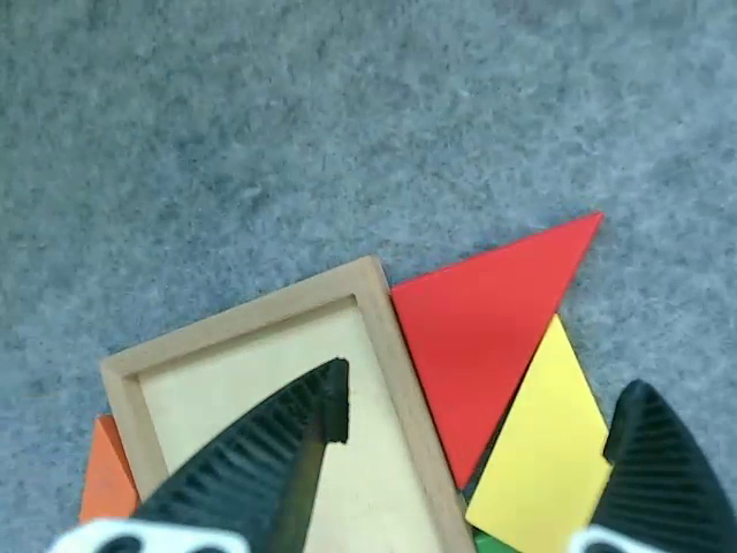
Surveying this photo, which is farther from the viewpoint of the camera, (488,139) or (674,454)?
(488,139)

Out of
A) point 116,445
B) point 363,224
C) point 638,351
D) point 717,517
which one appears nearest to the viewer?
point 717,517

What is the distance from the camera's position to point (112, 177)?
21.4 cm

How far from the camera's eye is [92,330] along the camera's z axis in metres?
0.220

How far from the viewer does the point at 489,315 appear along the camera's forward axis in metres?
0.160

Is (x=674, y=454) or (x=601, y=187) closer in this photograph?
(x=674, y=454)

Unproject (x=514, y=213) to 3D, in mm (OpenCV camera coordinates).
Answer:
(42, -20, 164)

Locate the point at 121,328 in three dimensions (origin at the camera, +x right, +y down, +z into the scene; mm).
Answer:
(-107, 21, 215)

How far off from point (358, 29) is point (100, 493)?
206mm

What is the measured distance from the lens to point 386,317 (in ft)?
0.562

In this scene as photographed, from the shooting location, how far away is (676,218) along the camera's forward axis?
15.0 centimetres

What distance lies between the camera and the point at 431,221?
172 mm

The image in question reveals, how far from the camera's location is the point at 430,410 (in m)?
0.174

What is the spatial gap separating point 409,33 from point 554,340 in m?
0.110

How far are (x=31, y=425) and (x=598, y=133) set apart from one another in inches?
10.21

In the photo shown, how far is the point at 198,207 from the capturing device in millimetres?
201

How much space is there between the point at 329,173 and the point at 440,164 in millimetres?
40

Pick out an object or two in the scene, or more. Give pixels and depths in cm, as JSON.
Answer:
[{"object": "red triangle", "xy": [489, 318], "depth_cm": 16.0}]
